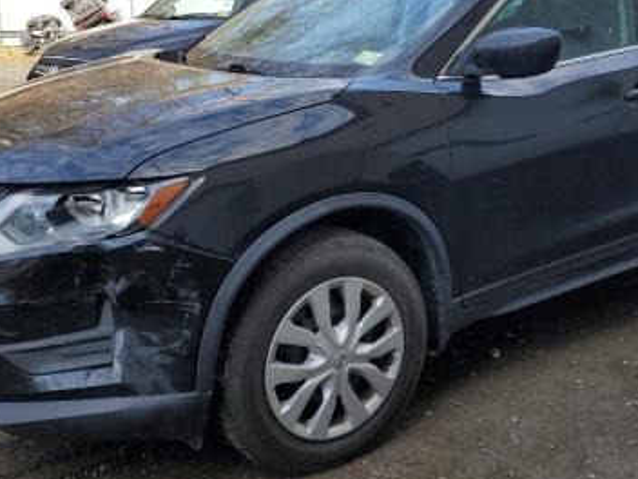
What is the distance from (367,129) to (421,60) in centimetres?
40

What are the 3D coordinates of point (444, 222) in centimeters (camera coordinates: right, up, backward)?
(44, 6, -311)

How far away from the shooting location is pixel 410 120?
3.01 m

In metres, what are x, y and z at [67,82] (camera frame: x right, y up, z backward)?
(-0.98, 0.62, -3.57)

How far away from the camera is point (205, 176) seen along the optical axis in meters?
2.64

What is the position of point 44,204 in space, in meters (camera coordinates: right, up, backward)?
(-0.78, 0.10, -2.62)

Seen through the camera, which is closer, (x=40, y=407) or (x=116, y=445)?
(x=40, y=407)

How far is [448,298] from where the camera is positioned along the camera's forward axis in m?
3.21

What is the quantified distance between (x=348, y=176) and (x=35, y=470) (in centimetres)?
147

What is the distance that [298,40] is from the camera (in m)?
3.57

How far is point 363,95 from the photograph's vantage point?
2.97 metres

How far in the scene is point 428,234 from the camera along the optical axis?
10.1ft

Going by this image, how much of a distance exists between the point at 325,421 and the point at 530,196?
1125mm

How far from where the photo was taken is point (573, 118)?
3363mm

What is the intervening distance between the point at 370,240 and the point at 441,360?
1069mm

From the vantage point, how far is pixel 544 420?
3.29 meters

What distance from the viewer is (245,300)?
2.79 meters

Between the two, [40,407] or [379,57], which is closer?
[40,407]

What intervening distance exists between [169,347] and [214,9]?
7.29 metres

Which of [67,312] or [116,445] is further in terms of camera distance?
[116,445]

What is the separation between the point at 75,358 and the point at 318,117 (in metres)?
1.03
